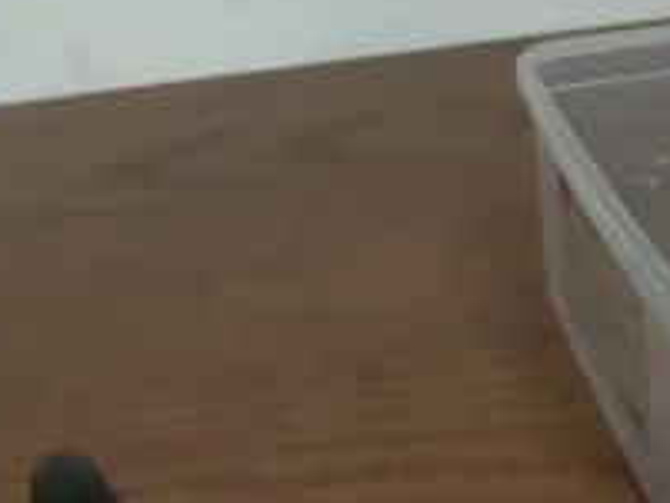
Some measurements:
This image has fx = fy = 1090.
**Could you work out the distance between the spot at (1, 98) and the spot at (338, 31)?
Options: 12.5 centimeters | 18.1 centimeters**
18.1 centimeters

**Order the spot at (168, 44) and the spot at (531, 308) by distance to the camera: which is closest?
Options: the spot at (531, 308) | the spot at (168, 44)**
the spot at (531, 308)

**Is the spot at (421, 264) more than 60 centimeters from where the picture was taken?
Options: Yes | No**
No

